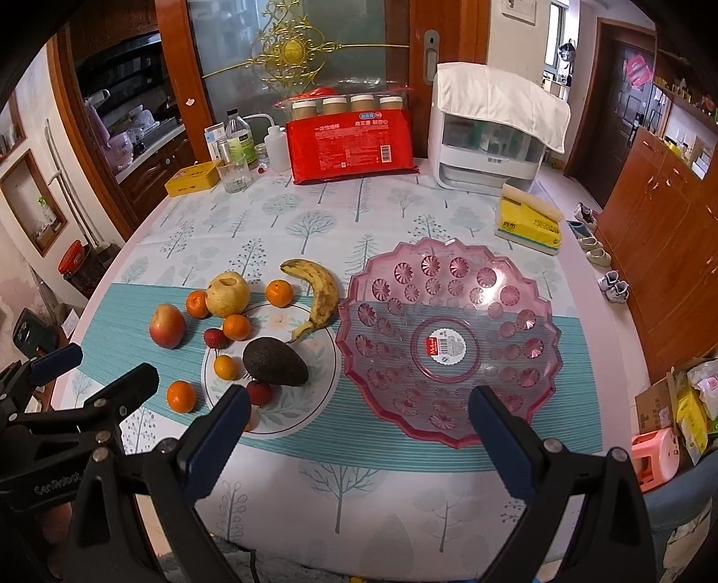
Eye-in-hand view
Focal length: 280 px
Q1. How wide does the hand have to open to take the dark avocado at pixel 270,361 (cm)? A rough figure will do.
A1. 5 centimetres

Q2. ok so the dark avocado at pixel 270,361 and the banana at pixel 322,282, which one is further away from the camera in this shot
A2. the banana

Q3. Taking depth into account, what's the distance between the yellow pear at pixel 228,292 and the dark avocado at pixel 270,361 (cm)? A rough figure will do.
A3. 12 centimetres

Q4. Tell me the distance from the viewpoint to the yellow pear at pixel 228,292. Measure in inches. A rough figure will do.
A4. 14 inches

